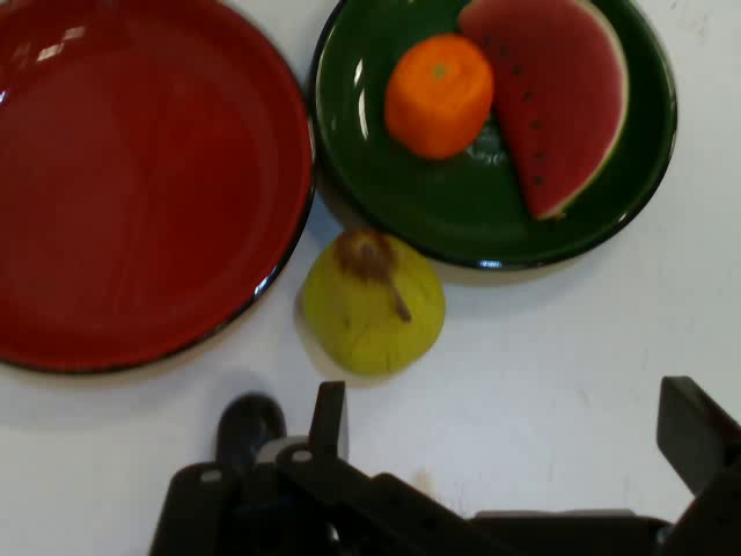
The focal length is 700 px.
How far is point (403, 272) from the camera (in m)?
0.35
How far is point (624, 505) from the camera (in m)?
0.39
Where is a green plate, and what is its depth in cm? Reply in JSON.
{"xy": [381, 174], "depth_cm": 44.0}
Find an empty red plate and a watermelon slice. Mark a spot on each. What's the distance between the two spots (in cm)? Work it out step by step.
Empty red plate: at (127, 187), depth ~ 43.0 cm
Watermelon slice: at (562, 99), depth ~ 42.2 cm
Offset across the image ~ 26.7 cm
Depth offset = 43.0 - 42.2 = 0.8 cm
Total distance = sqrt(offset across the image**2 + depth offset**2) = sqrt(26.7**2 + 0.8**2) = 26.7 cm
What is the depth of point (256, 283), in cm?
39.3
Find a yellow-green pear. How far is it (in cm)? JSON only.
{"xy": [374, 304], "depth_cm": 34.5}
